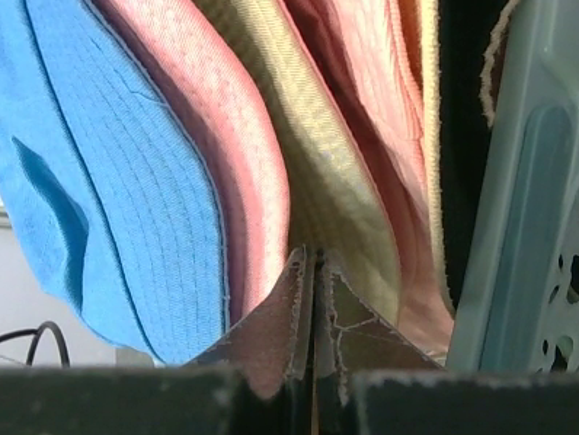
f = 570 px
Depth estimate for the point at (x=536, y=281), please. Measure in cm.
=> approx. 11.3 centimetres
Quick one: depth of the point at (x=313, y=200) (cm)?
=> approx. 14.5 centimetres
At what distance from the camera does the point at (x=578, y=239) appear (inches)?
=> approx. 5.6 inches
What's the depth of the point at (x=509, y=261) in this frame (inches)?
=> approx. 4.4 inches
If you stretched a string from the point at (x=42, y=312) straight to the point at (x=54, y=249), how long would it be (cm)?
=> approx. 77.3 centimetres
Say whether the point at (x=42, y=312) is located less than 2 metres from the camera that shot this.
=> yep
